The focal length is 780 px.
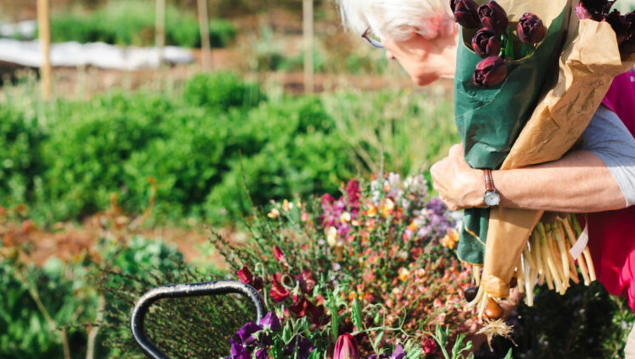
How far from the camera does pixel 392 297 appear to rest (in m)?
1.82

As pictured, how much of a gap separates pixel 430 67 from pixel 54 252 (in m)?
4.12

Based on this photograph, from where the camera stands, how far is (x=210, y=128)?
611 cm

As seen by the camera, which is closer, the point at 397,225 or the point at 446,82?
the point at 397,225

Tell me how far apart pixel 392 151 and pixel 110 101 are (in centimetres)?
314

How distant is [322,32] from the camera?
588 inches

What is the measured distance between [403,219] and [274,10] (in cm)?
1631

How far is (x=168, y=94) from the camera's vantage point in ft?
26.9

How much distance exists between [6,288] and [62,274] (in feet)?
1.12

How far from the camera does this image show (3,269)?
3775mm

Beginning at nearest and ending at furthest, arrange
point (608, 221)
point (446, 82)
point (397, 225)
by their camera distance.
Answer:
1. point (608, 221)
2. point (397, 225)
3. point (446, 82)

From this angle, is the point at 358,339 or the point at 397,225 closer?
the point at 358,339

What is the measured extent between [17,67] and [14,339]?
31.7 ft

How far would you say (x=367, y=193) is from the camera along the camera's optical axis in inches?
83.8

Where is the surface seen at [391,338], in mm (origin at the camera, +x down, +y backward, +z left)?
(352, -1726, -164)

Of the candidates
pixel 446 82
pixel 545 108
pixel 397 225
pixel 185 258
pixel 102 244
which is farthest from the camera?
pixel 446 82

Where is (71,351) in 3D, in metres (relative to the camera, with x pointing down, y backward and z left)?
(0.80, -3.68, 1.14)

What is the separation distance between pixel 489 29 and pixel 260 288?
29.4 inches

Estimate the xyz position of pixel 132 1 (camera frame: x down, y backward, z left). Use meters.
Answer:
(-3.78, -16.82, 3.92)

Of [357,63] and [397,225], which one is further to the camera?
[357,63]

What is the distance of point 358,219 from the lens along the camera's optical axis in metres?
2.02

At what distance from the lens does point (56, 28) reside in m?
14.9

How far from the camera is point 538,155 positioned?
136 cm
